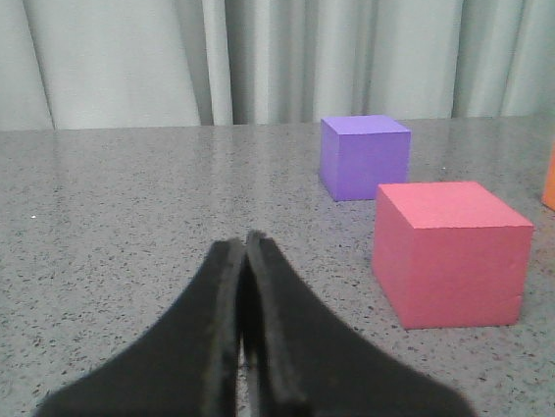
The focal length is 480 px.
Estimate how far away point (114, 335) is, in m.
0.25
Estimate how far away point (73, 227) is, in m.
0.38
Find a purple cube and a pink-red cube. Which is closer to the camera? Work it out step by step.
Purple cube: pixel (363, 156), depth ≈ 39.9 cm
Pink-red cube: pixel (449, 253), depth ≈ 24.0 cm
Depths: 24.0 < 39.9
Closer: pink-red cube
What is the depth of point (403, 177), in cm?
40.8
